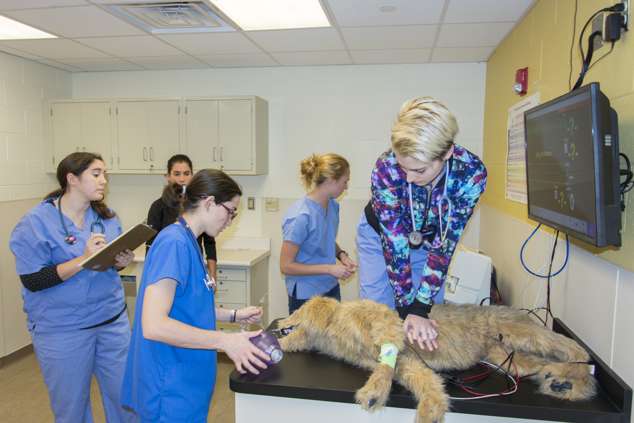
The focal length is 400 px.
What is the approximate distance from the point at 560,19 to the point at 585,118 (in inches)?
37.5

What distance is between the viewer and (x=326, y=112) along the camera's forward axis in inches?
145

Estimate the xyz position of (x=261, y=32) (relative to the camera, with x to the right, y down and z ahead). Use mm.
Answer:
(-378, -1223, 2764)

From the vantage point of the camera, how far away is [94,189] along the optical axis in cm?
193

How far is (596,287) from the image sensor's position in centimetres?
146

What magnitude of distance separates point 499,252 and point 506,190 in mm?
452

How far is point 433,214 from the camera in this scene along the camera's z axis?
156 centimetres

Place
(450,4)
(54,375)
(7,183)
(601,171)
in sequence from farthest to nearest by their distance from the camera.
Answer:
1. (7,183)
2. (450,4)
3. (54,375)
4. (601,171)

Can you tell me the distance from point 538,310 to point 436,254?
2.97 ft

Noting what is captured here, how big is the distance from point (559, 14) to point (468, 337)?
156 centimetres

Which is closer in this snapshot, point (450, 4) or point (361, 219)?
point (361, 219)

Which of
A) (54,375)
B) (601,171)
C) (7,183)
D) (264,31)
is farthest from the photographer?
(7,183)

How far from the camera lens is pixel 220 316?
5.30ft

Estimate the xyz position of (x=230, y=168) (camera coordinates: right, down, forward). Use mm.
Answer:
(-748, -366, 3488)

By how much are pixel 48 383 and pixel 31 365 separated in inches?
72.8

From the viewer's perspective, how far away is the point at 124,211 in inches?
158

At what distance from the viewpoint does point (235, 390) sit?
52.8 inches

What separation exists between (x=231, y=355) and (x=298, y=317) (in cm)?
36

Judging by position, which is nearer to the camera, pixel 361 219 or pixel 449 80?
pixel 361 219

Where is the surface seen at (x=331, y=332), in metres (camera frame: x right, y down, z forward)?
(0.05, 0.43, 1.45)

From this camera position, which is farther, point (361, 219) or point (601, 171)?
point (361, 219)

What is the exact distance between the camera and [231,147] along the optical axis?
348 cm

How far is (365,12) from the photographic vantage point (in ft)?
7.81
